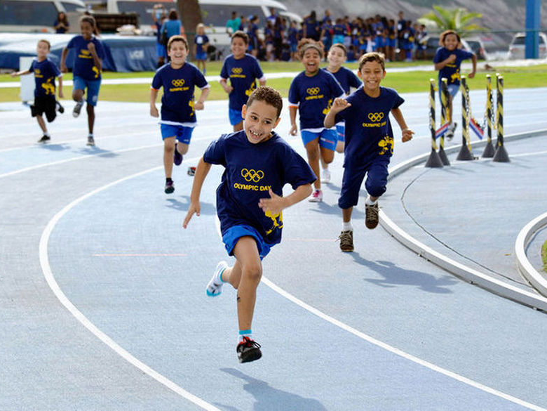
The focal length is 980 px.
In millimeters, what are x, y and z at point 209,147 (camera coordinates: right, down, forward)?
(-454, -407, 6951)

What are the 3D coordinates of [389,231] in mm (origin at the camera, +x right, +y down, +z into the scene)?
(1314, 294, 11123)

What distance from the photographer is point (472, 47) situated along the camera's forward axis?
4923cm

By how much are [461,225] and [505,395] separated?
5202 millimetres

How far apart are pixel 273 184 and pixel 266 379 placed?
1.34 m

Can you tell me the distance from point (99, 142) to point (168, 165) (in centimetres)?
636

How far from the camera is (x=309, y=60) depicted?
493 inches

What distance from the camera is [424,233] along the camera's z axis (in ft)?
35.2

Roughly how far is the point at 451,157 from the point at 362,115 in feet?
26.3

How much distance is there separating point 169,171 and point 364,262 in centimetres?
474

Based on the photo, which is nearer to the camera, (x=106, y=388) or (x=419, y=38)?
(x=106, y=388)

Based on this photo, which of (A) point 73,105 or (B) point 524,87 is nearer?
(A) point 73,105

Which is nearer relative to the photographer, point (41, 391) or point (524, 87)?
point (41, 391)

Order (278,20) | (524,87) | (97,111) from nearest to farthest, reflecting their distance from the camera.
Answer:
(97,111), (524,87), (278,20)

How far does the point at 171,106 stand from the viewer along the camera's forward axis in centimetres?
1370

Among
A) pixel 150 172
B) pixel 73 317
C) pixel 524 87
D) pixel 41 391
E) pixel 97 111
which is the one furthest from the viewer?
pixel 524 87

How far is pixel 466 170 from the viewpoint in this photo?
15709 mm

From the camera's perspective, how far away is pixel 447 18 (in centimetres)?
5554

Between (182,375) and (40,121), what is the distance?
1358 cm

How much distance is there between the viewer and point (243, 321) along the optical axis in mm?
6445

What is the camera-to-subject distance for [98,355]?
6761mm

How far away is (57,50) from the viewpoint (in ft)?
118

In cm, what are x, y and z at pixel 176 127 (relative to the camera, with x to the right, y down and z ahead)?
(-137, -110, 1384)
